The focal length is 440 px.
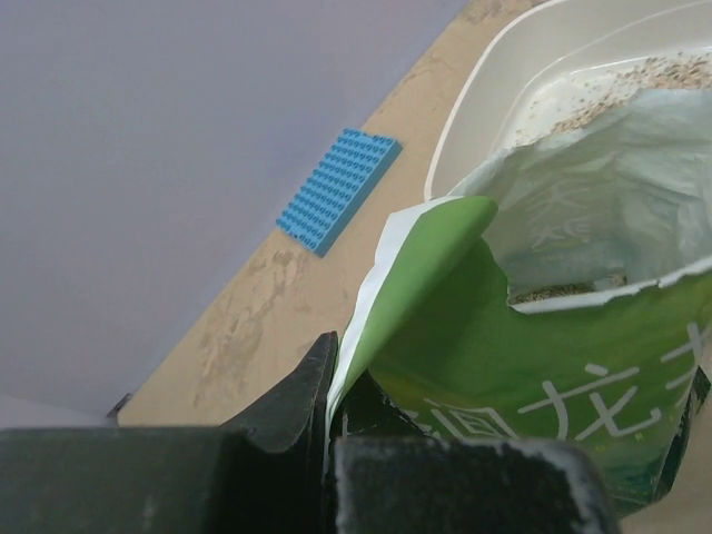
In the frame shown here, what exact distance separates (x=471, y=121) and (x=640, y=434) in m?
0.38

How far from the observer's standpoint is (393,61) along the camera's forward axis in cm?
69.6

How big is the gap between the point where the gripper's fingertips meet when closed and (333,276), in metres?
0.42

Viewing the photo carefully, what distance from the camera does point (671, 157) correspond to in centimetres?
13.8

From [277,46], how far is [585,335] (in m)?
0.61

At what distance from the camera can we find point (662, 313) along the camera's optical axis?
5.13 inches

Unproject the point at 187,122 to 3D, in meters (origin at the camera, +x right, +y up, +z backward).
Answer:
(-0.245, 0.206, -0.602)

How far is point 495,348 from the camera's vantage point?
0.451 ft

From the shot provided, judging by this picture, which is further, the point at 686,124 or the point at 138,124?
the point at 138,124

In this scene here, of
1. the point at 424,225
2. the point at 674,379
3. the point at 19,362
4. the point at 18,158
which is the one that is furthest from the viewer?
the point at 19,362

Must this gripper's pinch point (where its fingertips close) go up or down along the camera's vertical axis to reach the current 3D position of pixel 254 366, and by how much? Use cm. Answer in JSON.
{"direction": "down", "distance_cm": 10.3}

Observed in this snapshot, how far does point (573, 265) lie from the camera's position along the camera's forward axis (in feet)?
0.57

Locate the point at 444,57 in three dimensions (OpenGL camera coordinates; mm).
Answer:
(122, 321, -648)

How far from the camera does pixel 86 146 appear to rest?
22.00 inches

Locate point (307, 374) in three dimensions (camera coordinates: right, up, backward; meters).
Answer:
(-0.013, -0.025, -0.103)

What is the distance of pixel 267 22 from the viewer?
1.931 ft

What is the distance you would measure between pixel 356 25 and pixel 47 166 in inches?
18.46

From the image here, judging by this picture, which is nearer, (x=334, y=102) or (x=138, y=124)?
(x=138, y=124)

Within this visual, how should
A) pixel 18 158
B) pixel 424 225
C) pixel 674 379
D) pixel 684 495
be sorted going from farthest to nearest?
1. pixel 18 158
2. pixel 684 495
3. pixel 674 379
4. pixel 424 225

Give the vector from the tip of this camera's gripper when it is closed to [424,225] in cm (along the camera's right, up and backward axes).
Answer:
(2.4, 3.6, 3.7)

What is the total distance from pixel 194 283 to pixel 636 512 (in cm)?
65.4

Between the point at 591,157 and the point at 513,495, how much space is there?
0.15 m

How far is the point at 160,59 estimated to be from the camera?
55.1cm

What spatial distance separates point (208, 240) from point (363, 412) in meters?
0.67

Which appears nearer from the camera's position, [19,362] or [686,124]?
[686,124]

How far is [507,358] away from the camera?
0.455 feet

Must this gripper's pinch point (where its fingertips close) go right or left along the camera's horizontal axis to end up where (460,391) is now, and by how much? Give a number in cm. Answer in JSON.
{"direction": "right", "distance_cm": 4.0}
